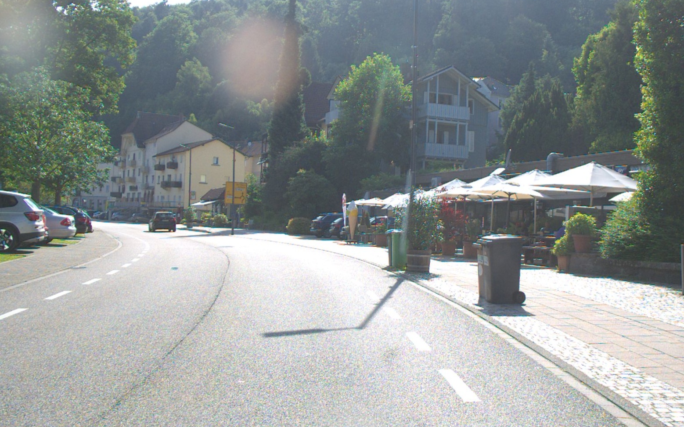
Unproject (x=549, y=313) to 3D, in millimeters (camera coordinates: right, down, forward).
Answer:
(3012, 1382, 10234)

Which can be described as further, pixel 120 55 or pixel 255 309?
pixel 120 55

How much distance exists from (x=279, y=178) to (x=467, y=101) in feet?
57.3

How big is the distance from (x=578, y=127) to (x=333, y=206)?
19.7 metres

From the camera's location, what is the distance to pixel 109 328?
882 cm

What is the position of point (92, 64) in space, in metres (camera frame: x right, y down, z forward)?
(-19.61, -11.20, 56.53)

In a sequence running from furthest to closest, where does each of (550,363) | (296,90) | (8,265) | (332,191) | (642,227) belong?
(296,90) > (332,191) > (8,265) > (642,227) > (550,363)

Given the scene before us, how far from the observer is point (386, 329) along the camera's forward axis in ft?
29.0

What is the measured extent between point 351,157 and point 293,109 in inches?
553

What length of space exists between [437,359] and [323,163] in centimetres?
5381

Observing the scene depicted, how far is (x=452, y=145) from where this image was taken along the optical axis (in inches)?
2377

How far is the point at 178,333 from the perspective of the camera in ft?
27.9

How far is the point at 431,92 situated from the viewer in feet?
202

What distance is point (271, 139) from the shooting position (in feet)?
227

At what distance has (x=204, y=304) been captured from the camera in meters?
11.0

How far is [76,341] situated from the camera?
7.96 m

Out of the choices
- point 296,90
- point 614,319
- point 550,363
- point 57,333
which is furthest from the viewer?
point 296,90

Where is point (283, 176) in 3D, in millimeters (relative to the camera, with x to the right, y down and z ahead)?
(-4929, -3001, 60506)

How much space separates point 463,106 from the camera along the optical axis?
205 ft

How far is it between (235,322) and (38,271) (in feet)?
27.1

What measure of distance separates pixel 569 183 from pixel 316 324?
13.8 meters

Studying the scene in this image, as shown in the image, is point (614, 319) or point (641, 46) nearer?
point (614, 319)

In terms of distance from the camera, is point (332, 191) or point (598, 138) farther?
point (332, 191)
